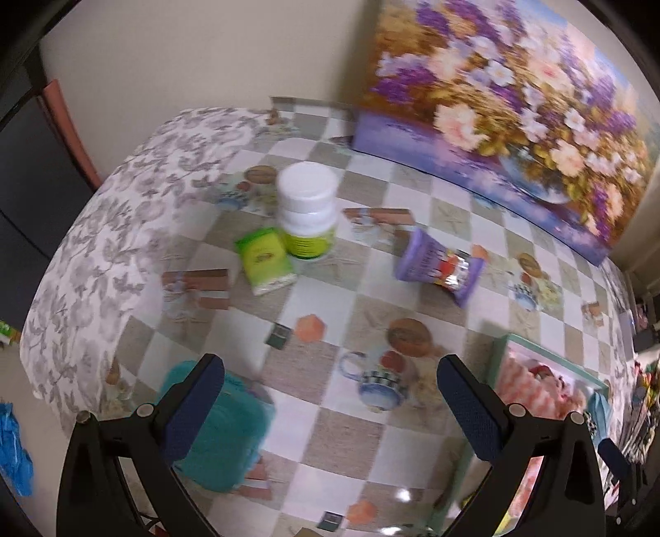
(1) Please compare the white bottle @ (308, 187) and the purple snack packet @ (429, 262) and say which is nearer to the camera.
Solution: It looks like the white bottle is nearer.
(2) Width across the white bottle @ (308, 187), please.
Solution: Something like 5.3 cm.
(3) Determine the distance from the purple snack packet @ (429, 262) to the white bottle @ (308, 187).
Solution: approx 14.9 cm
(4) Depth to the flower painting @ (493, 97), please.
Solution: Maybe 22.9 cm.
